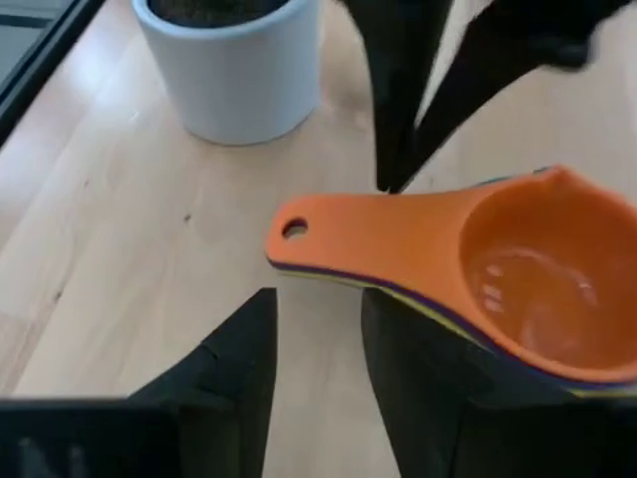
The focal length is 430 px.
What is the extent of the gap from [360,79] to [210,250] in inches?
5.79

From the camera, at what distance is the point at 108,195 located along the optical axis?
236mm

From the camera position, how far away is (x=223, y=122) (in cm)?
23.3

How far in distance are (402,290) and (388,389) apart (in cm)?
5.9

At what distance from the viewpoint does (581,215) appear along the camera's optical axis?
0.157 m

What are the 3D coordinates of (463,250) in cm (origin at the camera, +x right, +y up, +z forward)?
(5.0, -0.4, 15.2)

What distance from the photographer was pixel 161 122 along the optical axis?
26.3 centimetres

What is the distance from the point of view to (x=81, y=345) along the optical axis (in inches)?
7.59

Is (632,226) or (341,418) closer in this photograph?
(632,226)

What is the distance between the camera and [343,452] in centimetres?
17.1

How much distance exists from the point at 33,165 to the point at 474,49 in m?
0.251

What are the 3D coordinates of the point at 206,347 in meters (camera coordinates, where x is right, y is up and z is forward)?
(-0.019, -0.018, 0.070)

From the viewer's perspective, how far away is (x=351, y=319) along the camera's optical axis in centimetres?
19.8

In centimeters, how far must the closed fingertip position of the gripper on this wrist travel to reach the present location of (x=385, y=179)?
7.9

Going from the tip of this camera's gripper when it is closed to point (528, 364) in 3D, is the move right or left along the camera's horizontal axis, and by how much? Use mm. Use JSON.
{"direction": "right", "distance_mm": 61}

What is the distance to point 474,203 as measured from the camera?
152 mm

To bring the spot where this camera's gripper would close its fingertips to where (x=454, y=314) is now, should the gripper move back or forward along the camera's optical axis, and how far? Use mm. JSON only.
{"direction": "forward", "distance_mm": 28}

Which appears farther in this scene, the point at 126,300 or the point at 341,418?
the point at 126,300

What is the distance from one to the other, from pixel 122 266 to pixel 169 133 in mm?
91

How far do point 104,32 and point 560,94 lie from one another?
0.316 m

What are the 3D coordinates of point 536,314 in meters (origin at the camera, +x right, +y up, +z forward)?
(0.078, -0.027, 0.159)

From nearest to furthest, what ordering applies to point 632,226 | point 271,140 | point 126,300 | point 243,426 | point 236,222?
point 243,426 < point 632,226 < point 126,300 < point 236,222 < point 271,140

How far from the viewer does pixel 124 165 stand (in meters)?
0.247

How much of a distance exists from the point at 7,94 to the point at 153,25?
0.162 metres

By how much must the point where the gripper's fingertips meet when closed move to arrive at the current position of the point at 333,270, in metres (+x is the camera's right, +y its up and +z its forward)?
(0.003, 0.008, 0.044)

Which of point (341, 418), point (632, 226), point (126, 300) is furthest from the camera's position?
point (126, 300)
